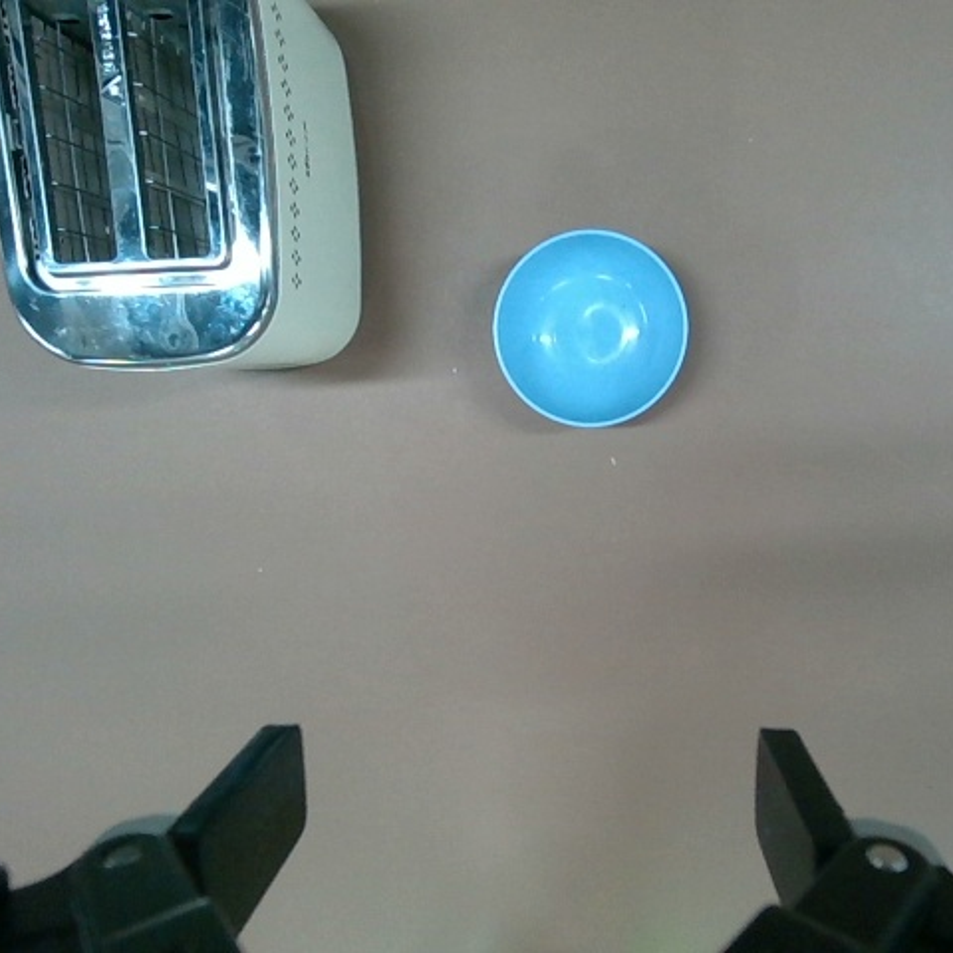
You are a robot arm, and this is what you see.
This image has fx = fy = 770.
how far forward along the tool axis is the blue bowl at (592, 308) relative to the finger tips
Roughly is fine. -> 41cm
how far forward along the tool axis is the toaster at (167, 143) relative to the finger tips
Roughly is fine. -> 29cm
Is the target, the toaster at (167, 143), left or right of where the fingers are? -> Left
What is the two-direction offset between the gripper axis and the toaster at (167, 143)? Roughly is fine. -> Left 22cm and up 23cm
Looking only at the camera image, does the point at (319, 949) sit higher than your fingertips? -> No
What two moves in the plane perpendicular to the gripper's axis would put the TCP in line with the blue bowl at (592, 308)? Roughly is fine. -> Right 2cm and up 16cm
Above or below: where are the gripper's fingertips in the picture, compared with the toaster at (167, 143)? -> Below
